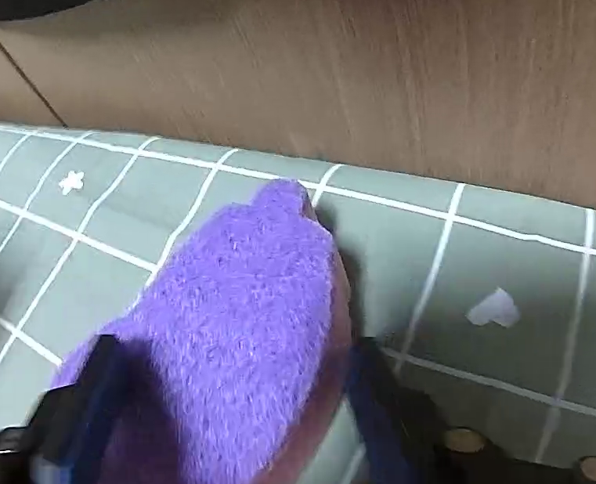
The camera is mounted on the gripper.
**Can you tell how far the point at (x=236, y=238) is from the camera?
a: 10.5in
b: 5.1in
c: 2.5in**
b

**the depth at the point at (x=416, y=83)?
a: 9.5in
b: 5.3in
c: 3.0in**
b

**How far is the point at (x=416, y=83) away from the point at (x=127, y=442)?
a: 4.9in
b: 9.7in
c: 2.5in**
a

**Given the point at (x=218, y=34) and the point at (x=578, y=16), return the one farther from the camera.
a: the point at (x=218, y=34)
b: the point at (x=578, y=16)**
a

